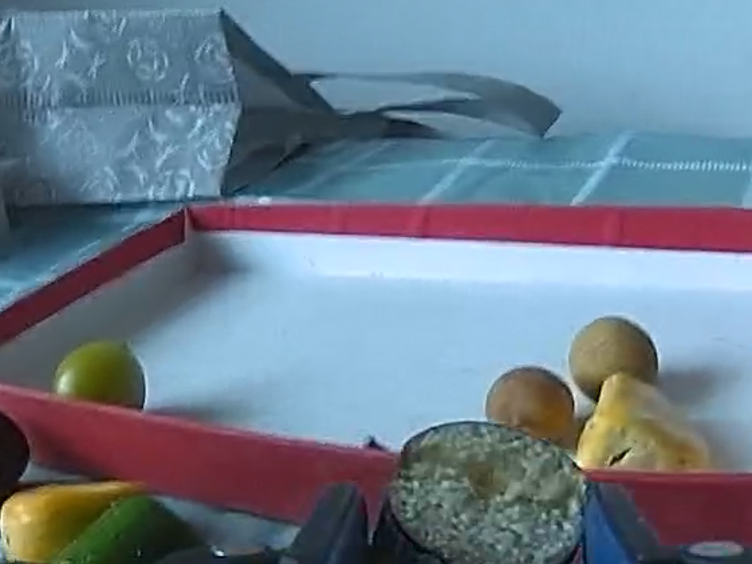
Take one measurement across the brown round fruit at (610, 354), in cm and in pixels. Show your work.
Actual span ≈ 2.8 cm
Edge pixels: (569, 367), (651, 342)
Apparent span = sqrt((651 - 569)^2 + (367 - 342)^2) = 86 px
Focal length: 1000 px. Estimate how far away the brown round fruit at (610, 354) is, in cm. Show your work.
Depth = focal length * actual span / apparent span = 1000 * 2.8 / 86 = 32.6 cm
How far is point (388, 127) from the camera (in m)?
0.71
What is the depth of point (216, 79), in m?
0.59
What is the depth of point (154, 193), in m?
0.60
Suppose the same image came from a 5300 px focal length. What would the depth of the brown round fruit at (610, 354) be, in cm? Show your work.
Depth = focal length * actual span / apparent span = 5300 * 2.8 / 86 = 172.6 cm
